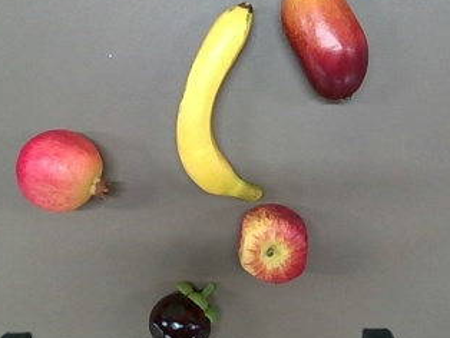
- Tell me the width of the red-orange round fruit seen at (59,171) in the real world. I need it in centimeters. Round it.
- I'd say 8 centimeters.
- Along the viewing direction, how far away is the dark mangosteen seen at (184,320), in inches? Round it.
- It's about 21 inches away.
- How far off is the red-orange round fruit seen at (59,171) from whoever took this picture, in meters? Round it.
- That's 0.49 meters.
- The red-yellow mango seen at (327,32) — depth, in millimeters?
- Depth: 484 millimeters.
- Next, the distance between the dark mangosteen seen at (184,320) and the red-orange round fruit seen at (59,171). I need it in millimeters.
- Approximately 185 millimeters.
